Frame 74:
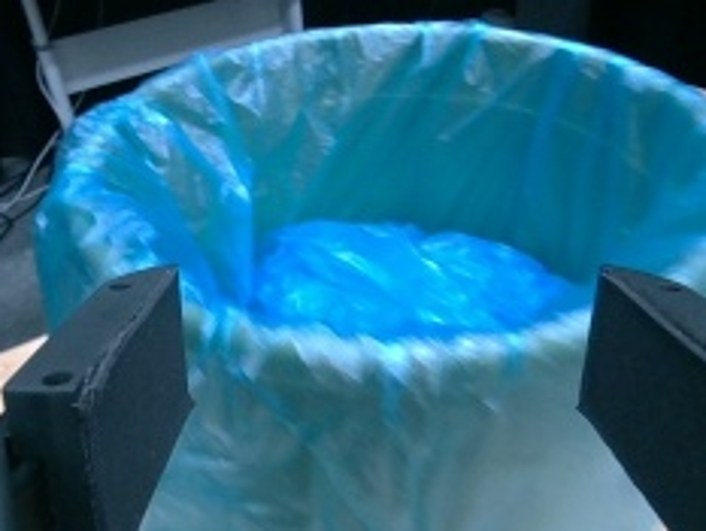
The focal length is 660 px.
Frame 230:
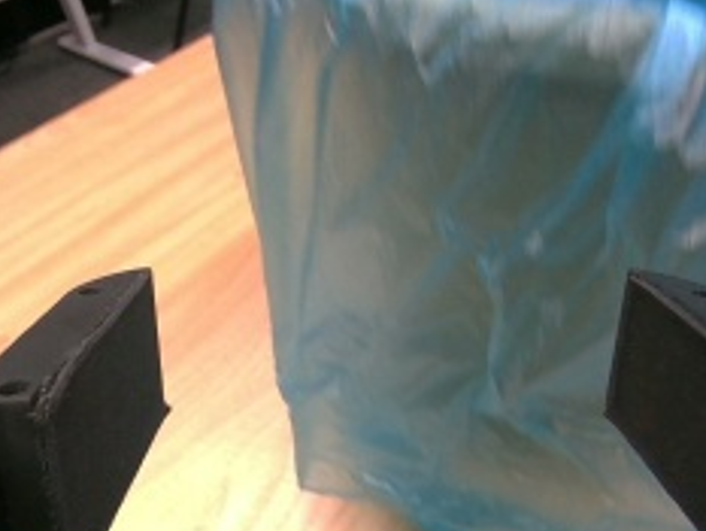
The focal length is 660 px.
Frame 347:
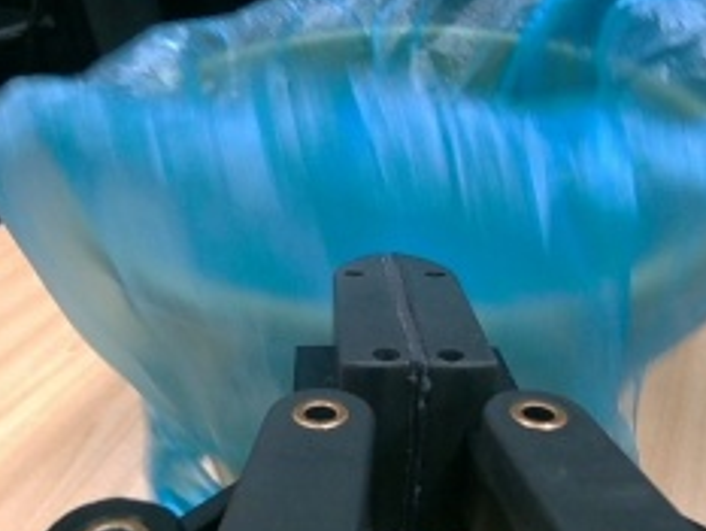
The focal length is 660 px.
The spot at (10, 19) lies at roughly 1877 mm from the camera.
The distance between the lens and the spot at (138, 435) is 371 mm.
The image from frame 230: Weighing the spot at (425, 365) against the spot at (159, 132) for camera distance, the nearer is the spot at (425, 365).
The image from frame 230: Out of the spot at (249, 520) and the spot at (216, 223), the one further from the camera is the spot at (216, 223).
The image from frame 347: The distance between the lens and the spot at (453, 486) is 88 mm.
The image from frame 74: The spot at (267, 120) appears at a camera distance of 293 mm.
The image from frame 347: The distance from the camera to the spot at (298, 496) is 61 mm.
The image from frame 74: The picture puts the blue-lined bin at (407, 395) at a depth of 146 mm.
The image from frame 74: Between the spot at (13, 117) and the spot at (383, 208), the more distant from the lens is the spot at (13, 117).
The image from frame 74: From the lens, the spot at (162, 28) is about 1924 mm away.
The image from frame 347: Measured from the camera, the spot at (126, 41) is 1505 mm away.
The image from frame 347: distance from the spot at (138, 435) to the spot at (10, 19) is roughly 1903 mm
